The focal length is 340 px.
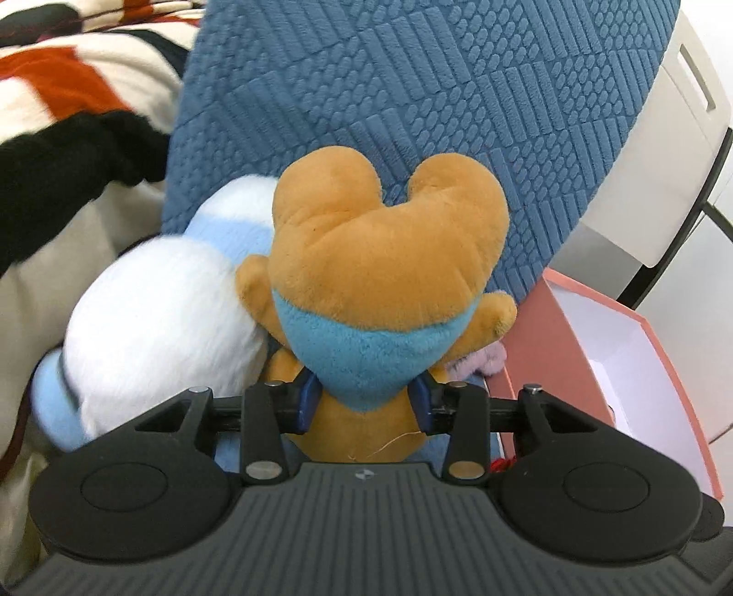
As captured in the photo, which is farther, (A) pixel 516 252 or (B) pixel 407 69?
(A) pixel 516 252

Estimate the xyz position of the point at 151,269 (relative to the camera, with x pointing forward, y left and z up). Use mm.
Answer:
(137, 98, 10)

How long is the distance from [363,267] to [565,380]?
28.1 cm

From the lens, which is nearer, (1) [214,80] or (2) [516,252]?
(1) [214,80]

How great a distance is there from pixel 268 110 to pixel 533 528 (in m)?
0.279

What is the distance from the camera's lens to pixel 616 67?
0.190 meters

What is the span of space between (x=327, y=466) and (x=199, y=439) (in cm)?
3.5

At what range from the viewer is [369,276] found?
94mm

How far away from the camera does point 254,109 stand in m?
0.229

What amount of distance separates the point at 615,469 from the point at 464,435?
0.038 metres

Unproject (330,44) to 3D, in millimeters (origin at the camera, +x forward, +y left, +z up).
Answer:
(202, 24, 179)

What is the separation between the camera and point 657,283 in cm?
49.8

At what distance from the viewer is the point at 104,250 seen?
18.1 centimetres

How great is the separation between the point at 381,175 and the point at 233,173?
12.3 cm

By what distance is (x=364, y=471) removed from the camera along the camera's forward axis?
61 mm

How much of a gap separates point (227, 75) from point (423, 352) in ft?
0.802

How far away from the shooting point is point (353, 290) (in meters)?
0.096

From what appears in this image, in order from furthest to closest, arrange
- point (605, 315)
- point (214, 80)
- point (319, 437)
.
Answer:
point (605, 315) > point (214, 80) > point (319, 437)

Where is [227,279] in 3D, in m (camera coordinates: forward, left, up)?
(0.146, 0.061, 0.005)

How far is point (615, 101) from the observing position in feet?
0.686

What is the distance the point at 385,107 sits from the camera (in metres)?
0.236

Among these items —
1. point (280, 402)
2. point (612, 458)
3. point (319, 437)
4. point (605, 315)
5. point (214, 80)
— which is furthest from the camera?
point (605, 315)
